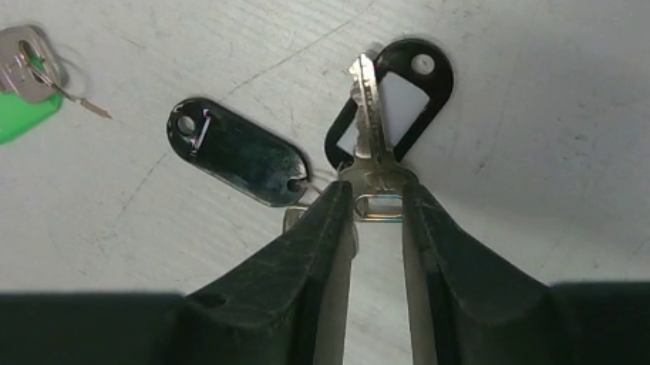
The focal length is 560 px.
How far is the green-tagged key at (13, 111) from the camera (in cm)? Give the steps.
Actual span ≈ 1.5 cm
Endpoints: (5, 93), (23, 132)
Apparent span = √((23 − 5)² + (132 − 93)²) = 43 px
Distance = focal length × actual span ÷ apparent span = 560 × 1.5 ÷ 43 = 19.5 cm
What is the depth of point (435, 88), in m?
0.150
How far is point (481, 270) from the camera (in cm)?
8.4
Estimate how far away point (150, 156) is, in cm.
18.9
